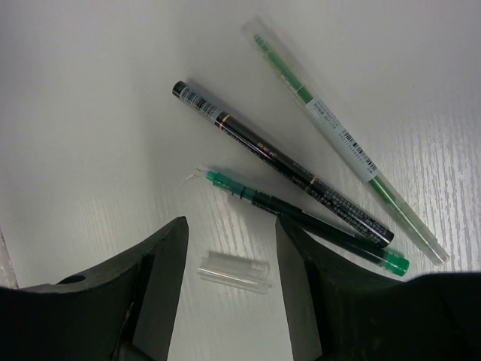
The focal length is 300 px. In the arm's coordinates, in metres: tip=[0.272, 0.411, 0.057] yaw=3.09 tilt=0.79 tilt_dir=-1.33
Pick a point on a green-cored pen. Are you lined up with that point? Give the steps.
Green-cored pen: at (259, 37)
Where the gripper would land if lowered straight down: (246, 210)
Gap right in the image ≈ 0.010 m
Gap up in the image ≈ 0.094 m
Image right, in the arm's axes = (cos(yaw), sin(yaw)) = (cos(3.09), sin(3.09)) = (-0.999, 0.052)
Image up, in the arm's axes = (-sin(yaw), cos(yaw)) = (-0.052, -0.999)
Move = gap right × image right + gap up × image up = 0.010 × (-0.999, 0.052) + 0.094 × (-0.052, -0.999) = (-0.015, -0.093) m
Target = tip + move = (0.272, 0.411) + (-0.015, -0.093) = (0.257, 0.318) m
Distance to move = √((-0.015)² + (-0.093)²) = 0.094 m
Lined up (within 0.02 m)? 0.094 ≥ 0.02, so no
